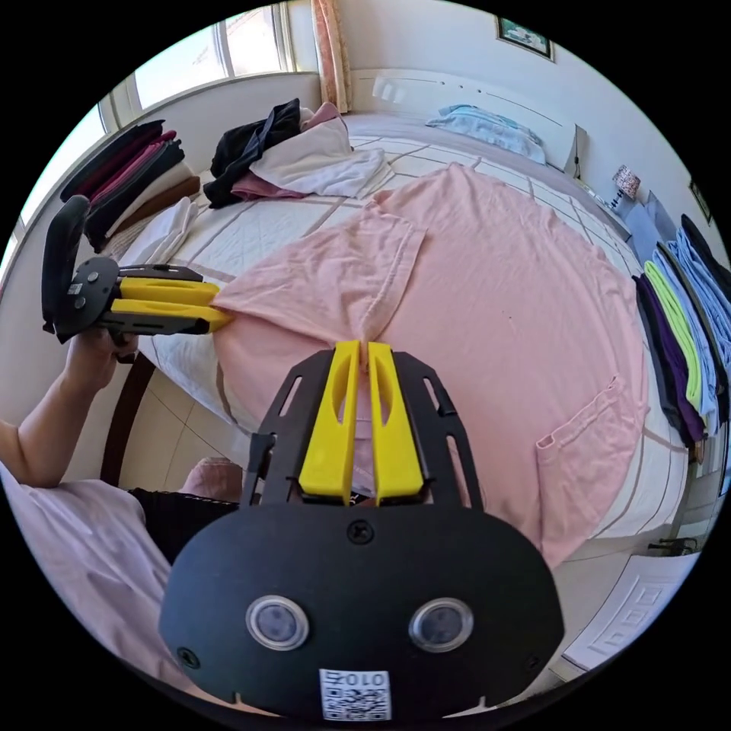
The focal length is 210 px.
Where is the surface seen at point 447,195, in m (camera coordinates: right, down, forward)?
(0.143, -0.314, 0.282)

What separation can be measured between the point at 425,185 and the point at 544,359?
0.37 m

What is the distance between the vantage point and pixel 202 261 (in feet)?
0.76

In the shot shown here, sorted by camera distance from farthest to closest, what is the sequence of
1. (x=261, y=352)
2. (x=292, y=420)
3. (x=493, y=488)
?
(x=261, y=352), (x=493, y=488), (x=292, y=420)

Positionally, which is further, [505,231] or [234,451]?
[234,451]

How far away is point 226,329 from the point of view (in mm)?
191

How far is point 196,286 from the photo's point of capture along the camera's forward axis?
0.16 metres

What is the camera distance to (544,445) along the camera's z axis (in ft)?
0.45

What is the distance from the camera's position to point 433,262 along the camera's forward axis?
0.20 meters

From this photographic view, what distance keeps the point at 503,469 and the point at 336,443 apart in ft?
0.51

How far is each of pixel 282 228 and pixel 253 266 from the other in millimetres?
97

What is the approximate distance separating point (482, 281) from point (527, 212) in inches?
12.38

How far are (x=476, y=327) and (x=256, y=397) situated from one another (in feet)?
0.70

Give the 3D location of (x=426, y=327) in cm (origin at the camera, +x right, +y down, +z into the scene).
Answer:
(5.0, -3.9, 17.4)

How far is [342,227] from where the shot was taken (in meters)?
0.22

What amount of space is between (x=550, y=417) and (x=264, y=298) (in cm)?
28.5

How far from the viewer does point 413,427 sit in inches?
2.99

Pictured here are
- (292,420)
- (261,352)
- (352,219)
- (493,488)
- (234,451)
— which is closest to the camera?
(292,420)

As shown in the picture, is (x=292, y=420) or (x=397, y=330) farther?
(x=397, y=330)

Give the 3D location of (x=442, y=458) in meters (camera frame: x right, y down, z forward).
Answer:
(0.025, 0.029, 0.066)

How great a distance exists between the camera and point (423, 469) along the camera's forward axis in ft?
0.21

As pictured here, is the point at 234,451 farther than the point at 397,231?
Yes

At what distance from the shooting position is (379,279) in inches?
7.49
